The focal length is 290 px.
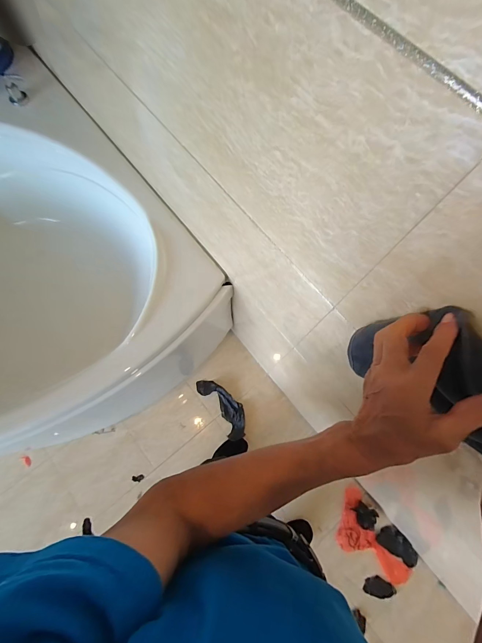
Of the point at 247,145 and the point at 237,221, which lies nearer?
the point at 247,145

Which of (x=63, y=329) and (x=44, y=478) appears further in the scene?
(x=63, y=329)

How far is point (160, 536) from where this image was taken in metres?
0.233

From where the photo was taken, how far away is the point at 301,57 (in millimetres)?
234

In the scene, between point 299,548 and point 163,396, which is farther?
point 163,396

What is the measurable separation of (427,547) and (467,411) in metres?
1.195

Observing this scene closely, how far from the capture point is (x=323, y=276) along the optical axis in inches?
16.16

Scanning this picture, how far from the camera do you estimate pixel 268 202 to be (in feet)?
1.358

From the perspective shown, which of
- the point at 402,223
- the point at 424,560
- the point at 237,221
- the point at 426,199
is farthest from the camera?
the point at 424,560

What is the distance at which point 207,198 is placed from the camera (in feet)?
1.919

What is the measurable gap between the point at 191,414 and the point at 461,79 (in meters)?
1.214

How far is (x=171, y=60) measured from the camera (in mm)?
378

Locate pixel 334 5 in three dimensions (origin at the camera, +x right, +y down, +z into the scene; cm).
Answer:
(6.2, -21.0, 19.4)

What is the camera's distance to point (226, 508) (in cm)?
27.0

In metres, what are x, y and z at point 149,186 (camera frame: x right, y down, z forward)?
(-0.267, -0.396, 0.856)

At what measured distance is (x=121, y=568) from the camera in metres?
0.183

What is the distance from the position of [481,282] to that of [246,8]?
0.300 m

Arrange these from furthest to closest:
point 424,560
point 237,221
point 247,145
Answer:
point 424,560 → point 237,221 → point 247,145

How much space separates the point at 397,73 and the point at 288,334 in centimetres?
54.8

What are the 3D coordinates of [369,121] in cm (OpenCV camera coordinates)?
(9.9, -15.4, 22.5)

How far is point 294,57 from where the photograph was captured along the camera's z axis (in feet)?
0.785

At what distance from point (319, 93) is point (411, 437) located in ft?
0.991

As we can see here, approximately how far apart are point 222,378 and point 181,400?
199 mm
